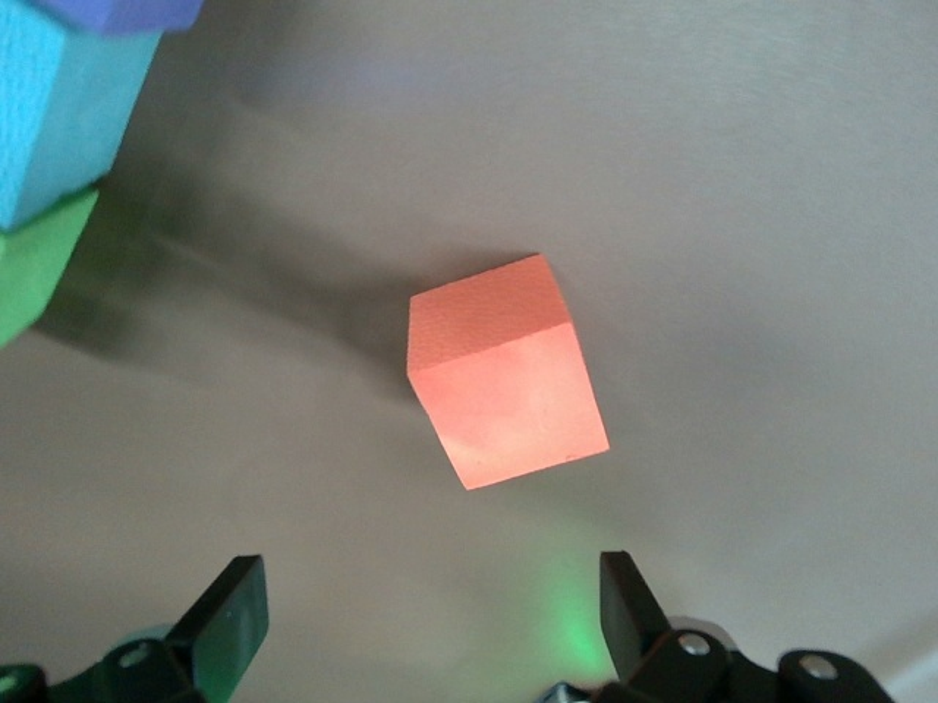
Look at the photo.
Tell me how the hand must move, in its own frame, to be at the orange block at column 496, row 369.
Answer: 0.019 meters right, 0.051 meters up, 0.034 meters forward
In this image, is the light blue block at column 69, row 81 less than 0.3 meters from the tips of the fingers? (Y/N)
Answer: Y
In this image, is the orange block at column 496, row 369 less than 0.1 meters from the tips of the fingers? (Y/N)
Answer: Y
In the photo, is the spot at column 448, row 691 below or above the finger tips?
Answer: below
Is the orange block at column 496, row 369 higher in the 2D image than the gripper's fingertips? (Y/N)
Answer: Y
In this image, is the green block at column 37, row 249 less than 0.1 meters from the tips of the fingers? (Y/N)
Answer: N
